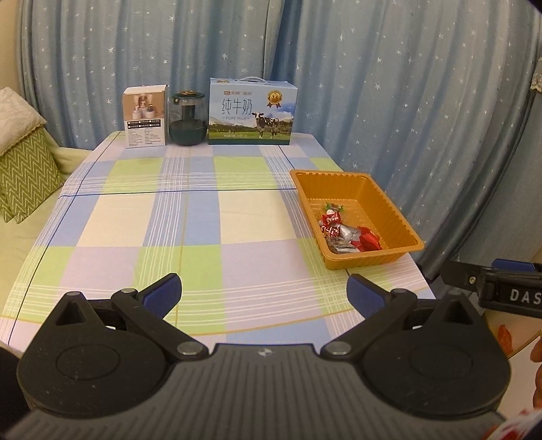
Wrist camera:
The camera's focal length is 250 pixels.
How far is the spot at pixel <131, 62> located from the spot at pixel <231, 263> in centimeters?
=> 103.3 cm
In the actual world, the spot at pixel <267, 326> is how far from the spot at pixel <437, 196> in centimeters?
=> 112.7 cm
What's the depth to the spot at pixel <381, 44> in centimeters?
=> 73.1 cm
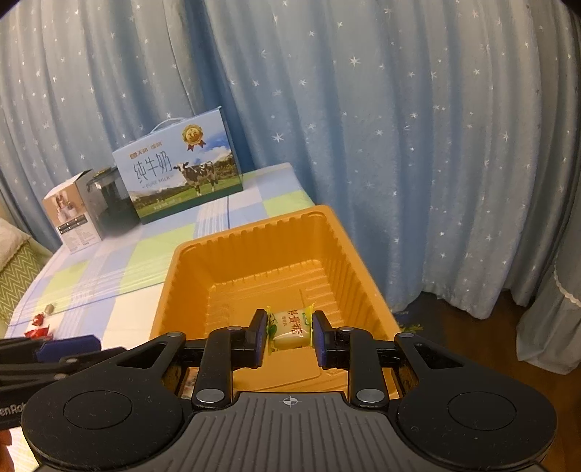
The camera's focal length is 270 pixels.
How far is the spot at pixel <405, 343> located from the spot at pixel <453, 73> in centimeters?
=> 84.5 cm
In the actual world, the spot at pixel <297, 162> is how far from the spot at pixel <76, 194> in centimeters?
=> 62.9 cm
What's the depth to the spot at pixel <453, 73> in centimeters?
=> 59.2 cm
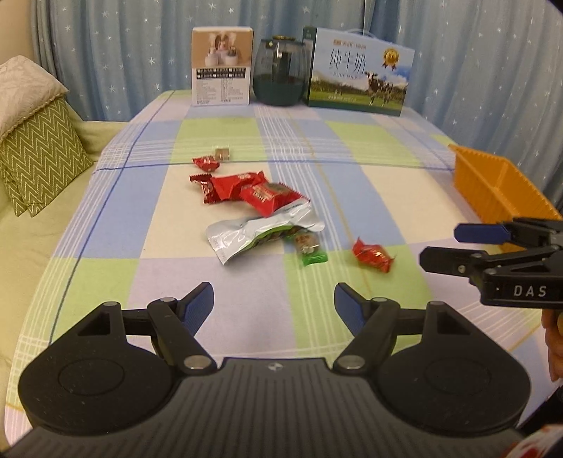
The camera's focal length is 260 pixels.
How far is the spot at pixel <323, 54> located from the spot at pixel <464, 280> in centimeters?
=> 53.3 cm
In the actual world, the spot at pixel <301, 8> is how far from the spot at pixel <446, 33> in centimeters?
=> 50.2 cm
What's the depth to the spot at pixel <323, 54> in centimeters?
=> 50.6 cm
